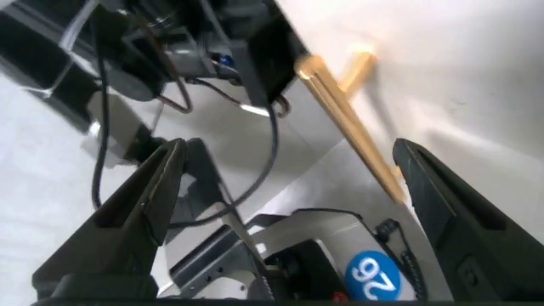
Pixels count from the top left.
Question: How much distance separates the camera from the spot at pixel (214, 184) (cm)? Round it.
Answer: Looks like 52 cm.

Question: How much distance separates the camera from the spot at pixel (261, 274) (cm)? Round it.
Answer: Looks like 45 cm.

Question: How much distance separates the camera from the spot at pixel (318, 240) (cm)? Round it.
Answer: Looks like 67 cm.

Question: How much distance separates the camera from the spot at pixel (219, 259) (cm)? Round it.
Answer: Looks like 45 cm.

Question: How much distance separates the camera from the spot at pixel (389, 288) (cm)? Round it.
Answer: Looks like 55 cm.

Question: How much distance separates the camera from the spot at pixel (328, 226) (cm)? Round it.
Answer: Looks like 68 cm.

Question: Tell me the distance between the camera and the spot at pixel (243, 257). (in cm) Round it.
Answer: Somewhere near 45 cm.

